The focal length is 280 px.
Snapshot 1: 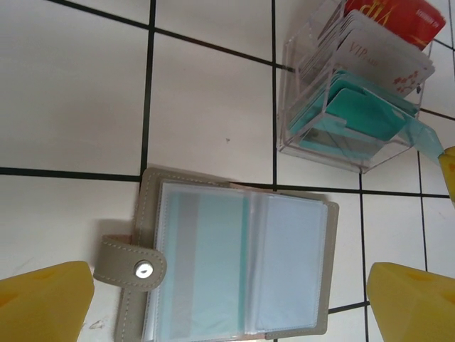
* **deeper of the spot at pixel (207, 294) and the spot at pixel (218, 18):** The spot at pixel (218, 18).
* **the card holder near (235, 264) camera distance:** 0.184 m.
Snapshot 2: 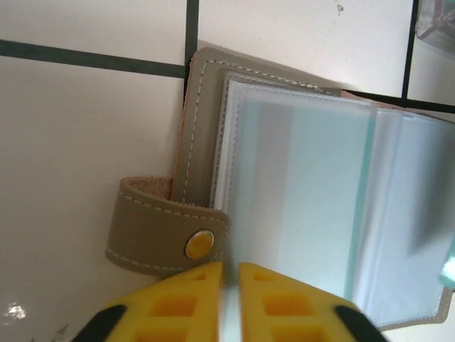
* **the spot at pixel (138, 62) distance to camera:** 0.083 m.
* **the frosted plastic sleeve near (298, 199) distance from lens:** 0.100 m.
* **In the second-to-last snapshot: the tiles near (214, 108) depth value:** 0.200 m.
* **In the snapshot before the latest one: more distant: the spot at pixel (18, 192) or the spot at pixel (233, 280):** The spot at pixel (233, 280).
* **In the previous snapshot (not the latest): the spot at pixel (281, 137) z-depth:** 0.222 m.
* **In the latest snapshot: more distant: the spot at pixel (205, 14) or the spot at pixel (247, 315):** The spot at pixel (205, 14).
